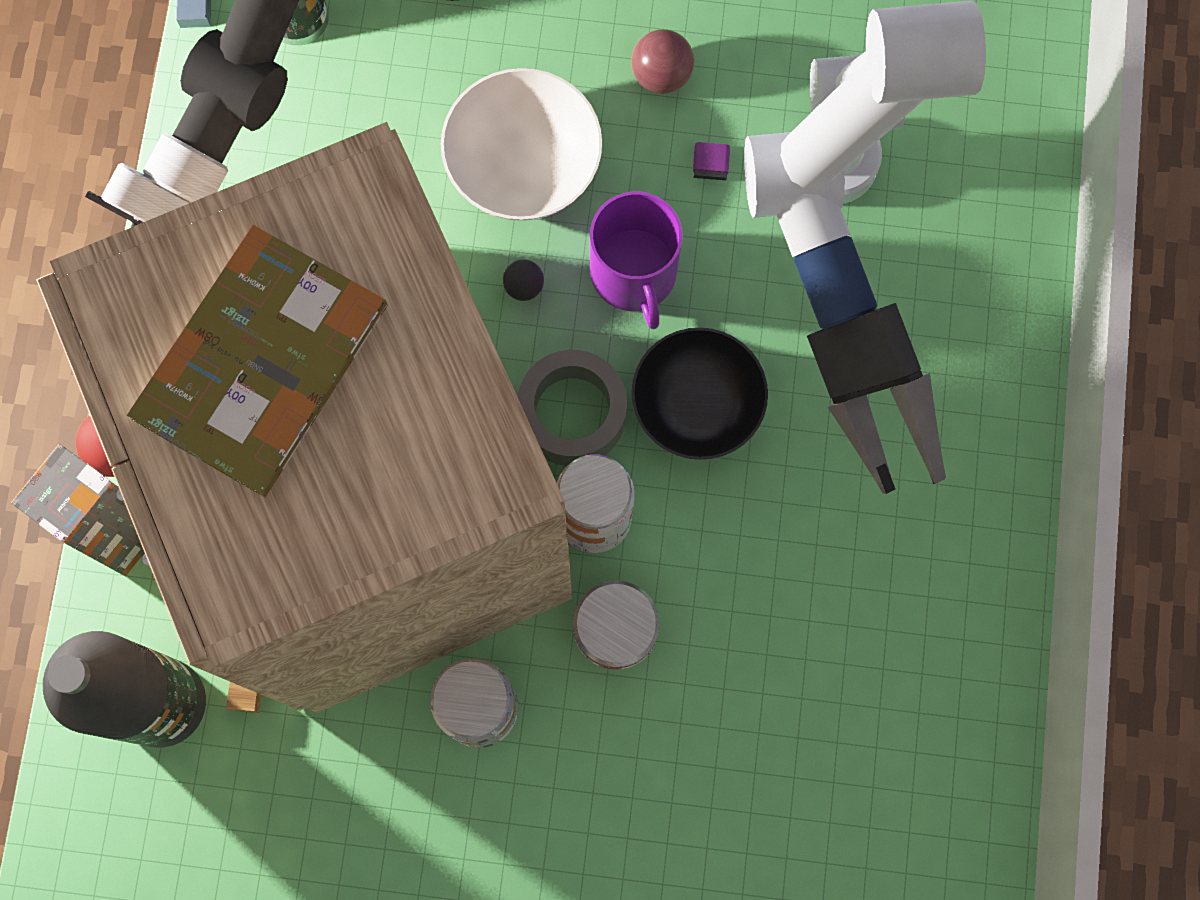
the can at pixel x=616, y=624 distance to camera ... 1.66 m
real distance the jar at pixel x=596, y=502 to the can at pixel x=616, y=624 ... 0.15 m
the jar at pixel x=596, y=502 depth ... 1.58 m
